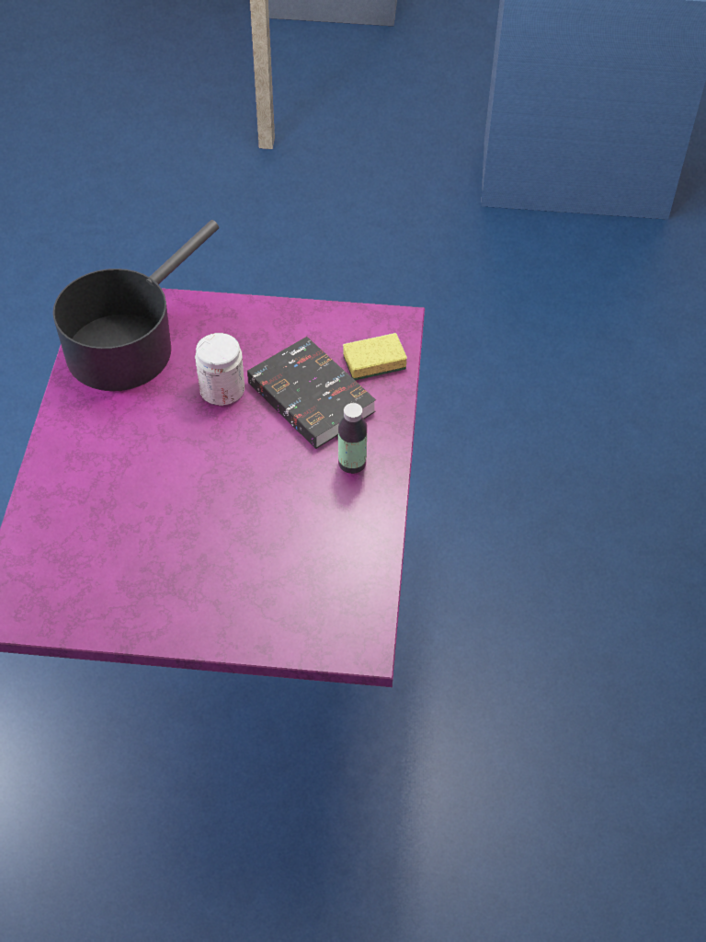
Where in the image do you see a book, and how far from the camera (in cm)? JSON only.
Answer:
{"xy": [309, 390], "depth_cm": 222.5}

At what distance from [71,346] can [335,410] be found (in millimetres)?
476

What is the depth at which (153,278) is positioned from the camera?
2.279m

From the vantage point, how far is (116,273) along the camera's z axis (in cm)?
229.9

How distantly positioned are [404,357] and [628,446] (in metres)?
1.026

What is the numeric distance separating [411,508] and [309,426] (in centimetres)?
85.4

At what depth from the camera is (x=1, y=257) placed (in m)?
3.504

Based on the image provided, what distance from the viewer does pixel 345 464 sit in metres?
2.138

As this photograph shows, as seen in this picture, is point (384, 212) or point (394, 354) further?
point (384, 212)

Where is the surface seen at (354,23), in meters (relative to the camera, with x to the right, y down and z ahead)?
(0.005, -1.500, 4.214)

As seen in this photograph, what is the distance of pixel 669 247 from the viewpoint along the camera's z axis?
355.3 cm

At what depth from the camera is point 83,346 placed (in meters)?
2.176

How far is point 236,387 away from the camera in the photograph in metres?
2.221

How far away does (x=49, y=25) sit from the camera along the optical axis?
13.771 ft

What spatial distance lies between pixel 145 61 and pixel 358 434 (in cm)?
246.6

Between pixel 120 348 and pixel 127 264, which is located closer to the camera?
pixel 120 348

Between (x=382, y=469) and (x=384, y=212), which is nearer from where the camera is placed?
(x=382, y=469)

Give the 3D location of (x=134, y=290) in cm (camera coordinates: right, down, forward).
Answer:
(-40.4, -33.4, 232.4)

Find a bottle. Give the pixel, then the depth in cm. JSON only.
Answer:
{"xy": [352, 440], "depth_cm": 208.2}
